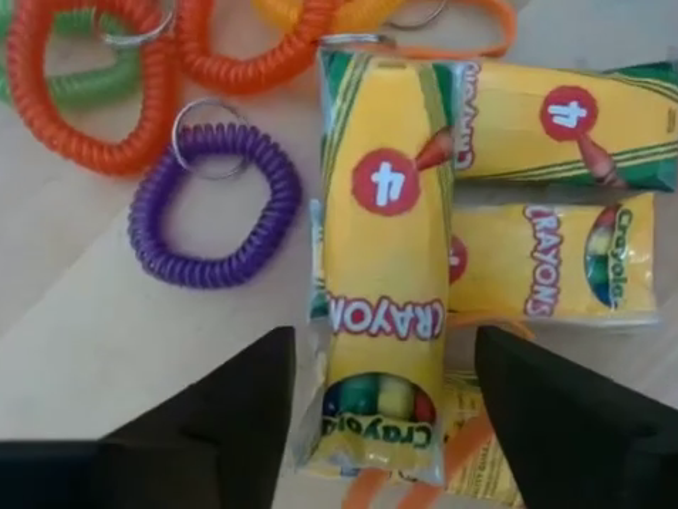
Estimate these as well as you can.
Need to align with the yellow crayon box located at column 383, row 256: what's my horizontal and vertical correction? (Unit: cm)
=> To center the yellow crayon box located at column 383, row 256 on the tool axis, the gripper moves 0.2 centimeters left and 2.3 centimeters up.
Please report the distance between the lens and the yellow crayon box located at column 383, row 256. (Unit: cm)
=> In camera coordinates, the yellow crayon box located at column 383, row 256 has a depth of 9.7 centimeters.
